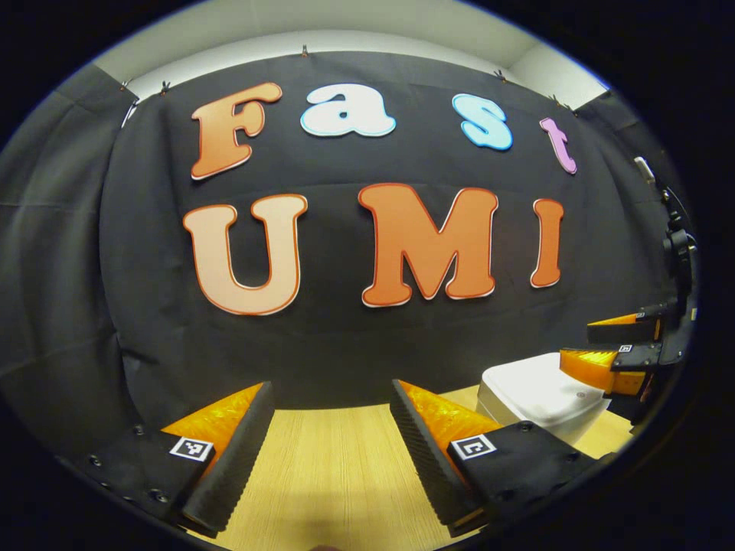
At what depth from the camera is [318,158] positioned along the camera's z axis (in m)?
0.502

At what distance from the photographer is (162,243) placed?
415mm

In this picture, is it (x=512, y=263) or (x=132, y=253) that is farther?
(x=512, y=263)

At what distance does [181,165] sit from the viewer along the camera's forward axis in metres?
0.426

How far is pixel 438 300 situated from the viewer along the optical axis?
1.936 ft

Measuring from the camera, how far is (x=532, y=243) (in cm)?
61.5

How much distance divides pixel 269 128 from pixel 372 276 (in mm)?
505

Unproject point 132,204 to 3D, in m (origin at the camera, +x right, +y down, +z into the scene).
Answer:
(-0.556, -0.205, 0.354)

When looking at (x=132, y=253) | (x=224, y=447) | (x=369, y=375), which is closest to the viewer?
(x=224, y=447)

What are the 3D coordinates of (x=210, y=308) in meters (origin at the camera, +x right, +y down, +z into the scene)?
(-0.358, 0.086, 0.471)

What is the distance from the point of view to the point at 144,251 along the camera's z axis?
381mm

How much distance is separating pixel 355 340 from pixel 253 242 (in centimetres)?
34.8

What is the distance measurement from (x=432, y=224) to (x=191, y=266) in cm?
57.7

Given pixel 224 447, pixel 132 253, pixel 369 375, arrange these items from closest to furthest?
pixel 224 447 < pixel 132 253 < pixel 369 375

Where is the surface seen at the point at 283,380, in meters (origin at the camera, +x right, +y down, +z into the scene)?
(-0.206, 0.310, 0.543)

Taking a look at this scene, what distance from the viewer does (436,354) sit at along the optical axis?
0.613 m

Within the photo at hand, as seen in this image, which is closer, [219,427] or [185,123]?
[219,427]

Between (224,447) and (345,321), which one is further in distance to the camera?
(345,321)

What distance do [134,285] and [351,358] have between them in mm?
567

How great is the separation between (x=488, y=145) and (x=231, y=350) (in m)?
0.962

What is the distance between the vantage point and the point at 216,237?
0.454 metres

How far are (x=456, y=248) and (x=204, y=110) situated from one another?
33.33 inches

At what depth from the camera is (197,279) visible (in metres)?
0.455
